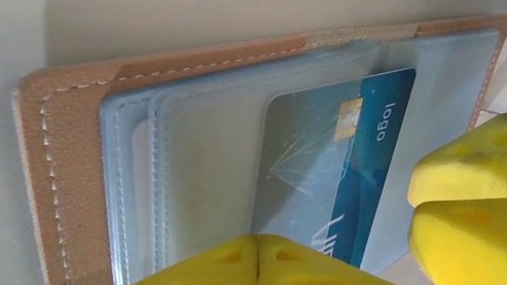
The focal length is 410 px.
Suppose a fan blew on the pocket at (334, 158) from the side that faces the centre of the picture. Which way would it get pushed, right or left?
right
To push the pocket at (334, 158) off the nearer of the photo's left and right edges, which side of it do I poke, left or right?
left
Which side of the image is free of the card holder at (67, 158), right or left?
right
